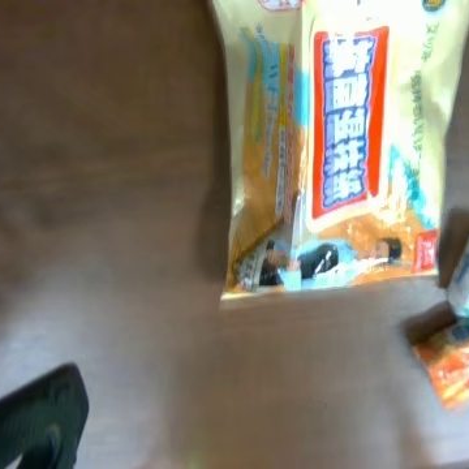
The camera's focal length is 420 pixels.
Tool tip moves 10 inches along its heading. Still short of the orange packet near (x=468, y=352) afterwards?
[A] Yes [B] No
[B]
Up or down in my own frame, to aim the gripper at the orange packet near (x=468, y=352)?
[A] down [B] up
[A]
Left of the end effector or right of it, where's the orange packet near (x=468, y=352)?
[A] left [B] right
[B]
